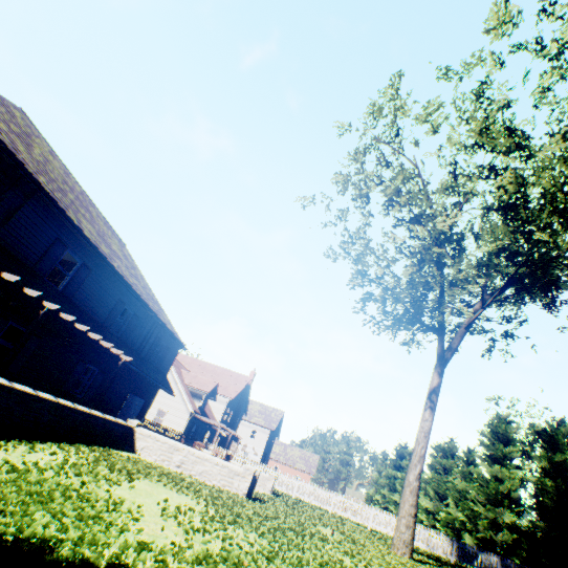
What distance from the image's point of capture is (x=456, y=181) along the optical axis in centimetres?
1691

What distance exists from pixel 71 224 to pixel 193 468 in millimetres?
10680

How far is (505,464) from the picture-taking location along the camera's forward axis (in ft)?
96.3

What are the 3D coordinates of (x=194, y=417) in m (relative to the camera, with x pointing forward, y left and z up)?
(31.40, 8.59, -12.89)

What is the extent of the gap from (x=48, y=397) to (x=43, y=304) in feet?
9.70

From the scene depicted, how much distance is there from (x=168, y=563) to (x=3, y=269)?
10763 mm

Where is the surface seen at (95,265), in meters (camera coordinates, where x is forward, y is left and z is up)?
(15.81, 8.79, 0.80)

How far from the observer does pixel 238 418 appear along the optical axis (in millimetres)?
46984

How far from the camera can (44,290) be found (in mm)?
12884

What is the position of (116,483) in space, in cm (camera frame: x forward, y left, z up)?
(710, 367, -440)

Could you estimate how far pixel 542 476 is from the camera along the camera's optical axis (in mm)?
24645

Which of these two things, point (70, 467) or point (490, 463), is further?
point (490, 463)

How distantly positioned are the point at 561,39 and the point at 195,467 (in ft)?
66.1

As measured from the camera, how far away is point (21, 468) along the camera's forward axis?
232 inches

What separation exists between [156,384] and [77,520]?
1692 cm

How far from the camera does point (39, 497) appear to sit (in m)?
5.01

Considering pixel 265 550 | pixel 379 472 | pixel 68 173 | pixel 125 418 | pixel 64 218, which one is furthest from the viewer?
pixel 379 472

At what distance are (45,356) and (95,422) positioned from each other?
18.6ft

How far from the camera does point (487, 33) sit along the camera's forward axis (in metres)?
13.9

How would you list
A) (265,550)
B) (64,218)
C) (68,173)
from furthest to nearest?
(68,173) > (64,218) > (265,550)

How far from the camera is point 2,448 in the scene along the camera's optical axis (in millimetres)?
6694

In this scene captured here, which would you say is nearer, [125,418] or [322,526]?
[322,526]

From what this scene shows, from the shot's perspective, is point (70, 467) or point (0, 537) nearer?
point (0, 537)
